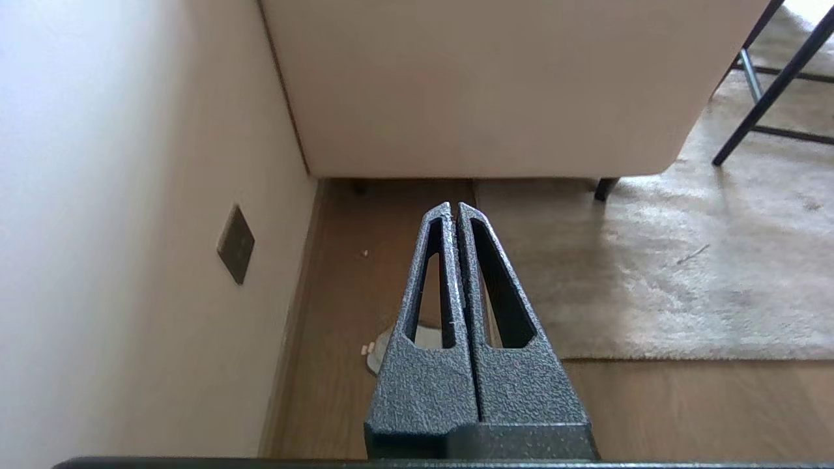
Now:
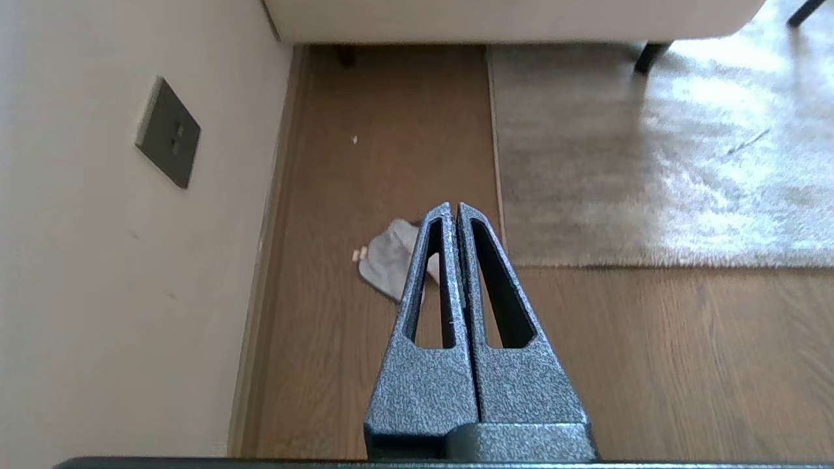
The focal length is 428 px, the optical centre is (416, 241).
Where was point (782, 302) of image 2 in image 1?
[739, 391]
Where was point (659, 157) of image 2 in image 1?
[620, 267]
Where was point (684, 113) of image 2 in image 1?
[638, 231]
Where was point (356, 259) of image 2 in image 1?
[364, 353]
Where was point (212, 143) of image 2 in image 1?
[260, 252]
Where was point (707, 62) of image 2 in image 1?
[653, 192]
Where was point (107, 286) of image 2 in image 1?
[189, 352]
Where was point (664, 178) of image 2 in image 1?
[626, 284]
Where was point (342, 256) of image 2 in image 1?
[352, 350]
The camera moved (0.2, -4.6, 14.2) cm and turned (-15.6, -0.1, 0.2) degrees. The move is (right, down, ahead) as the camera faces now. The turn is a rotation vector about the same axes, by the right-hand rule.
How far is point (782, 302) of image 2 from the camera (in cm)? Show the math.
Match in image 1: (739, 391)
Lens distortion: small
Without the rotation = (739, 391) rotated by (15.6, 0.1, -0.2) degrees = (723, 268)
Disparity in x = 723 - 782 = -59 px
Pixels from centre = 723 - 416 = 307 px
Depth = (focal length × move right - pixels from centre × move ahead) / disparity = (428 × 0.2 - 307 × 14.2) / (-59) = (85.6 - 4359.4) / (-59) = -4273.8 / (-59) = 72.4 cm
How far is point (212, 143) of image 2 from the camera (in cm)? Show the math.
Match in image 1: (260, 252)
Lens distortion: small
Without the rotation = (260, 252) rotated by (15.6, 0.1, -0.2) degrees = (256, 134)
Disparity in x = 256 - 212 = 44 px
Pixels from centre = 256 - 416 = -160 px
Depth = (focal length × move right - pixels from centre × move ahead) / disparity = (428 × 0.2 - (-160) × 14.2) / 44 = (85.6 - (-2272)) / 44 = 2357.6 / 44 = 53.6 cm
